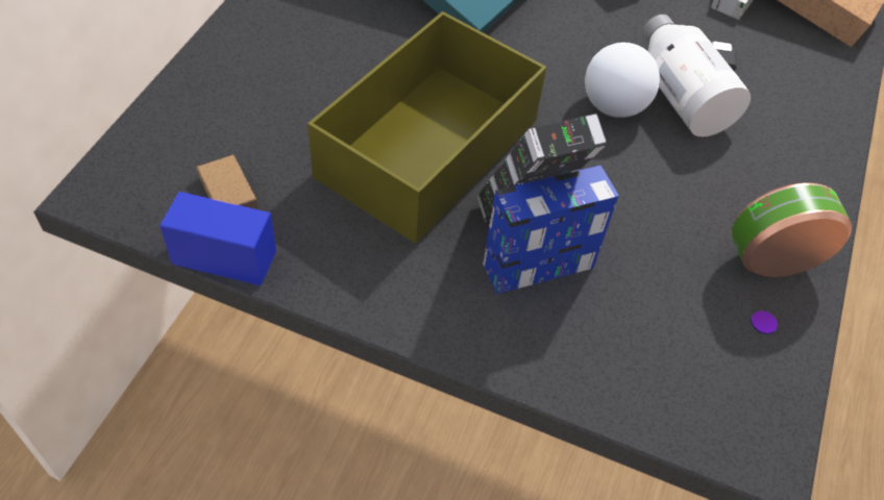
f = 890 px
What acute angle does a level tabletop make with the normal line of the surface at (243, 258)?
~0 deg
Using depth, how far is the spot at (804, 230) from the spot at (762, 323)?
~8 cm
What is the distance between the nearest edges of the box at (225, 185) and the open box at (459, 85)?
~5 cm
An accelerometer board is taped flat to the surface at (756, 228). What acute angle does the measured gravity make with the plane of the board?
~26 deg
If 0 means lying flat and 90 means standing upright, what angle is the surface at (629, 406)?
~0 deg
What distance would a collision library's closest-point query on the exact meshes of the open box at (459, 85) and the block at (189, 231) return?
~8 cm
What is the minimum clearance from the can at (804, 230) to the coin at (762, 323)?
~3 cm
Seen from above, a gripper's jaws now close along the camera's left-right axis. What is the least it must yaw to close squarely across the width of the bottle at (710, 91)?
~25 deg
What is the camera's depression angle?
~54 deg
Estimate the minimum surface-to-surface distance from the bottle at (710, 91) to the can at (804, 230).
~12 cm
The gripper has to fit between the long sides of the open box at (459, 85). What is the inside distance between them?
~11 cm
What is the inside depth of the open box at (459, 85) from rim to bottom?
~6 cm
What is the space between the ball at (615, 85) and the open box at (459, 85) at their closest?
~5 cm
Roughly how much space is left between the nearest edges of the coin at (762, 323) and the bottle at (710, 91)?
~19 cm
